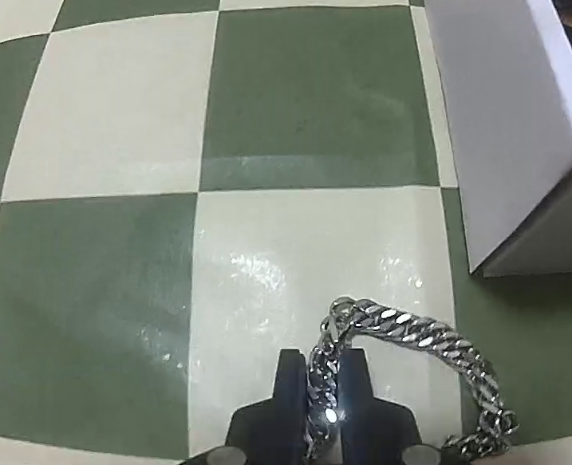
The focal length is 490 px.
How far is the point at (263, 33) located from the point at (163, 163) in metres?
Answer: 0.063 metres
How far is the point at (381, 276) located from the point at (258, 20) in metres?
Answer: 0.109 metres
How far is the point at (86, 406) located from the point at (325, 10) in metres?
Answer: 0.163 metres
Could you estimate how far the point at (163, 163) is from the camera in metres?
Answer: 0.155 metres
Estimate the camera's range to the point at (325, 10). (in metres)
Answer: 0.176 metres
